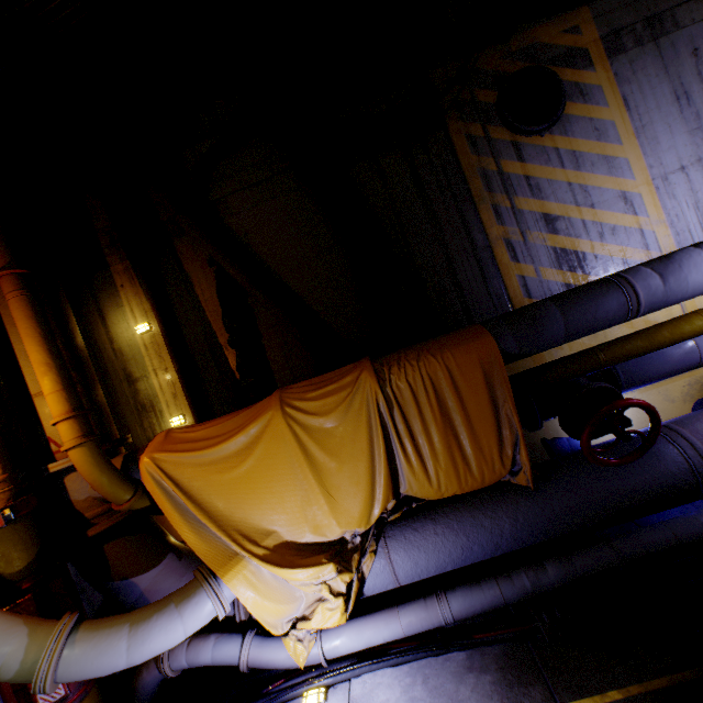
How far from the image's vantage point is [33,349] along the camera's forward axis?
3311mm

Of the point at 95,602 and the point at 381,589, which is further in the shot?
the point at 95,602

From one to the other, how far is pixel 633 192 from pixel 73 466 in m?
7.24

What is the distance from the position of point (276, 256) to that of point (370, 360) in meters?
2.19

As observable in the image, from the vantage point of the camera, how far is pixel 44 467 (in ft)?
11.7

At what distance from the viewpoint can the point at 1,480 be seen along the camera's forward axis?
10.2 feet

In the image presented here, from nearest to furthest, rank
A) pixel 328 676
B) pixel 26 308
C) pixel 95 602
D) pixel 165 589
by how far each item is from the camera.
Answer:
pixel 328 676 < pixel 26 308 < pixel 165 589 < pixel 95 602

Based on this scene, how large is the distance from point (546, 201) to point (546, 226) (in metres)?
0.32

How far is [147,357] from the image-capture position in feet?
16.1

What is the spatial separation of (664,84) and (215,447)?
6746 mm

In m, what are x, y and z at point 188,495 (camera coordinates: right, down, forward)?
(-1.57, 1.39, 3.38)

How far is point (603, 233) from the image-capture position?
443cm

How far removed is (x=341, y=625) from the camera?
3207 millimetres

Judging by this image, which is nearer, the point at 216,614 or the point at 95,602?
the point at 216,614

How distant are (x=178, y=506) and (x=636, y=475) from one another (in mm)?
4354

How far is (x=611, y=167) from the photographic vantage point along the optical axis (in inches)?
173

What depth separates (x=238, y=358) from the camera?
4.64 metres

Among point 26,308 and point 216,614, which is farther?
point 26,308

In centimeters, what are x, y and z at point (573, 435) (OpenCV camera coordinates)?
(231, 87, 364)

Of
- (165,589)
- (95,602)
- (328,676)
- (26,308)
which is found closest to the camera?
(328,676)

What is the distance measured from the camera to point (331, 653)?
3.12 metres

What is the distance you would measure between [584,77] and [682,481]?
4763 millimetres

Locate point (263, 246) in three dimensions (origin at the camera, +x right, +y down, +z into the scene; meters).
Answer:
(-1.19, -1.42, 4.75)
